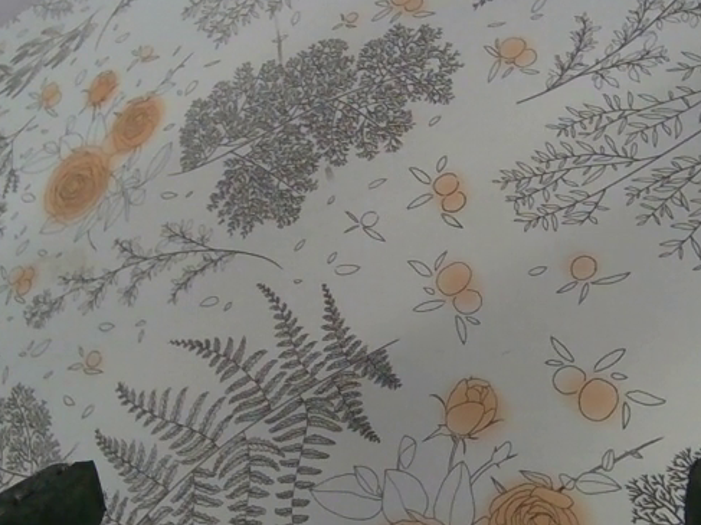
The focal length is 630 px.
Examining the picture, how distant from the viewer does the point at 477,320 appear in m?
0.206

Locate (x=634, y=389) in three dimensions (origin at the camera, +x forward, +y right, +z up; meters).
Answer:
(0.180, 0.084, -0.037)

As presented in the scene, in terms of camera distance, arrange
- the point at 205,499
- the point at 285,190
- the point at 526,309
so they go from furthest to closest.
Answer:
the point at 285,190 > the point at 205,499 > the point at 526,309

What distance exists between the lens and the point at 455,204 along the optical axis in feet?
0.734

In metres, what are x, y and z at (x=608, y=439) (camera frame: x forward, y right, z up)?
(0.178, 0.075, -0.052)

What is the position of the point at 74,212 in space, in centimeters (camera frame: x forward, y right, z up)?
(30.1, -13.1, 2.4)

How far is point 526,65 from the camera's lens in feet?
0.765

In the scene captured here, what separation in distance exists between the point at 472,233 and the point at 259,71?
13.3 cm

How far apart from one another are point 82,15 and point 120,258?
16.5 cm

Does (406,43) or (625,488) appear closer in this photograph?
(625,488)

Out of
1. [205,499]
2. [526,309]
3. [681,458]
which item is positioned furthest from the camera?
[205,499]

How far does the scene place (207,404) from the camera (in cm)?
23.5

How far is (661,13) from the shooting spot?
219 millimetres

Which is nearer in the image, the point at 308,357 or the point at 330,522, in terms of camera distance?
the point at 330,522

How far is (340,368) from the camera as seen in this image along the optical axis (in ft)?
0.718

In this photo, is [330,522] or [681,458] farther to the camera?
[330,522]

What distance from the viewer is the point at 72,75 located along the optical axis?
34.0cm

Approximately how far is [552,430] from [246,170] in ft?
0.530

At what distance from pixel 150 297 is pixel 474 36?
17.0 centimetres

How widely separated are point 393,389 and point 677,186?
113mm

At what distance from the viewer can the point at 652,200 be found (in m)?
0.197

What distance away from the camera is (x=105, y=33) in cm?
34.2

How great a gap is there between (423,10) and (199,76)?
111 mm
